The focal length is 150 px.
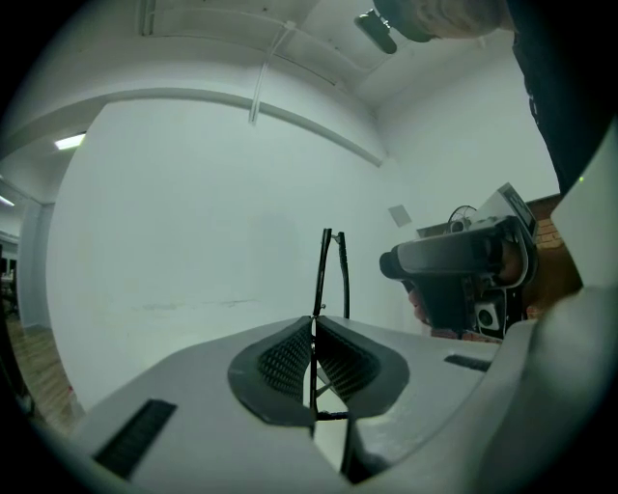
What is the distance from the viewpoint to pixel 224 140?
58.1 cm

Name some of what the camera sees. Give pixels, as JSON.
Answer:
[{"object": "glasses", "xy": [322, 273]}]

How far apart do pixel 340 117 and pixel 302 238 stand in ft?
3.94

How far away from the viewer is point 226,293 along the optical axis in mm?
518

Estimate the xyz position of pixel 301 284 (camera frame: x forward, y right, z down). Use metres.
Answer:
(0.694, -0.039, 0.191)

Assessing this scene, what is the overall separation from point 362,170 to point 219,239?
1.20m

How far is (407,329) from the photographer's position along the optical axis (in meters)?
1.10

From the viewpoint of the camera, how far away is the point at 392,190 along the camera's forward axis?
1.27m

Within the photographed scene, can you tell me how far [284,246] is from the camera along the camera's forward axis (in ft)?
2.23

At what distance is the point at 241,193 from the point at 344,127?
107.1 centimetres

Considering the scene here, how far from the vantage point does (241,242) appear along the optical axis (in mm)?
581

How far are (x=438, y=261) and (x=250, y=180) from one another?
2.423ft

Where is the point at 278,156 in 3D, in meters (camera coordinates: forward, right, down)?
(0.733, -0.174, -0.495)

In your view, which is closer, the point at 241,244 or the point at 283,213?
the point at 241,244

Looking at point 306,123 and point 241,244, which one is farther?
point 306,123

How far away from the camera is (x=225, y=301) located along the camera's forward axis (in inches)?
20.14

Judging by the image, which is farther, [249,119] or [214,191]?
[249,119]

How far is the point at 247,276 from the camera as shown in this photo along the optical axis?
57.3 cm
